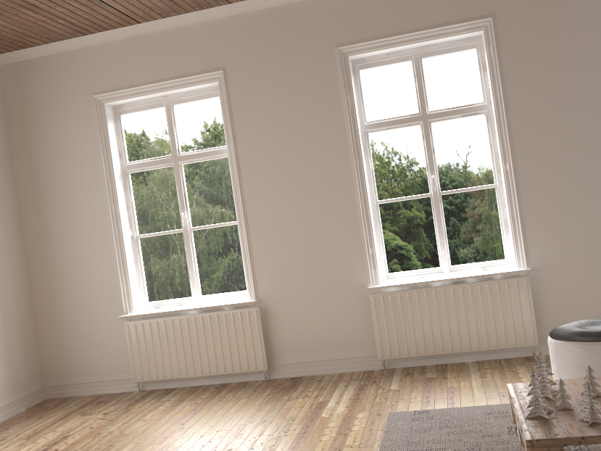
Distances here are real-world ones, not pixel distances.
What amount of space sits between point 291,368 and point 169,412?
3.49 ft

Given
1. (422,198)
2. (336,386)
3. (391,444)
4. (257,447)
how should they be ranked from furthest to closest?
(422,198) → (336,386) → (257,447) → (391,444)

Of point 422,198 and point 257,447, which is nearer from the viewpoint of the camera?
point 257,447

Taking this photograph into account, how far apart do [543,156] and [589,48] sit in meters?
0.86

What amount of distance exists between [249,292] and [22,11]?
2769 millimetres

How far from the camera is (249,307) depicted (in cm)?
530

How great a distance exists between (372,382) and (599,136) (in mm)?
2483

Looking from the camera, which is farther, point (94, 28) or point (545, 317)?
point (94, 28)

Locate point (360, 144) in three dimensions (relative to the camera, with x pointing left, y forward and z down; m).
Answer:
(-0.48, 5.15, -0.65)

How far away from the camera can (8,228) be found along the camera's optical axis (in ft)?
18.5

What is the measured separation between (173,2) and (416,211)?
2538mm

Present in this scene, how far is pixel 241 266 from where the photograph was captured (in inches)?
220

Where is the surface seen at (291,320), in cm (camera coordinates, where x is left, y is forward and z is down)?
(7, 530, 78)

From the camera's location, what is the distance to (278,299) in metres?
5.32

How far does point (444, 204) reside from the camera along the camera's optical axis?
5193 millimetres

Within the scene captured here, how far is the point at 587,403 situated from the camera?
8.45 feet

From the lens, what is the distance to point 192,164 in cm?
565

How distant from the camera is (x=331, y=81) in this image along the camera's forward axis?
5.14m

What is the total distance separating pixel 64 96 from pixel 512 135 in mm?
3798

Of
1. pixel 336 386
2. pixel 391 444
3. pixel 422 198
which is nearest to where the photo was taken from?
pixel 391 444

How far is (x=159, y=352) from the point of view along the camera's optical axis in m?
5.49

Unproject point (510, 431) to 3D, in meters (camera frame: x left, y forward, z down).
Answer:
(-1.12, 3.42, 1.10)

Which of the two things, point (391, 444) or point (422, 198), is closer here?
point (391, 444)
